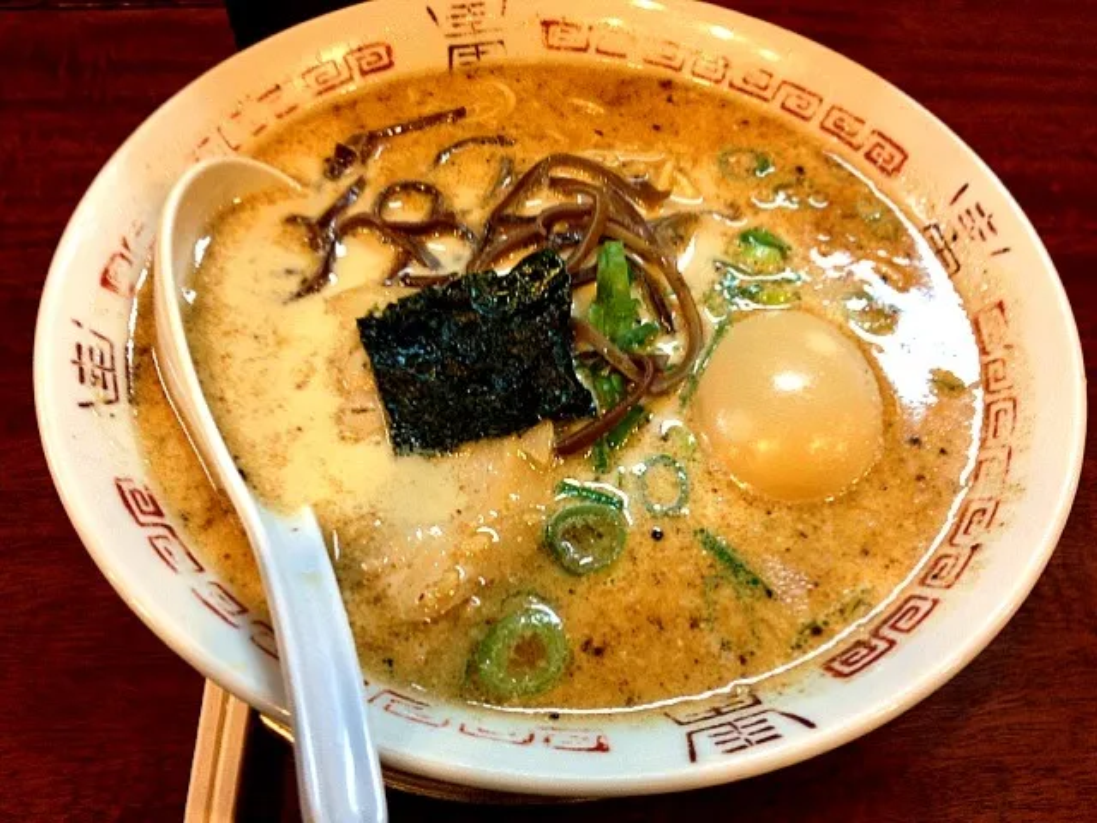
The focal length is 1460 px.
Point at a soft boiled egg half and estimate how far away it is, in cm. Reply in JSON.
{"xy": [791, 407], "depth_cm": 32.3}
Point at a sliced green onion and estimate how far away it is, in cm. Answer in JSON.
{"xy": [521, 652], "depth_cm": 29.8}
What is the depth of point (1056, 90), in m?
0.435
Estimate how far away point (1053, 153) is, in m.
0.416
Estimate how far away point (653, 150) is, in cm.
38.9
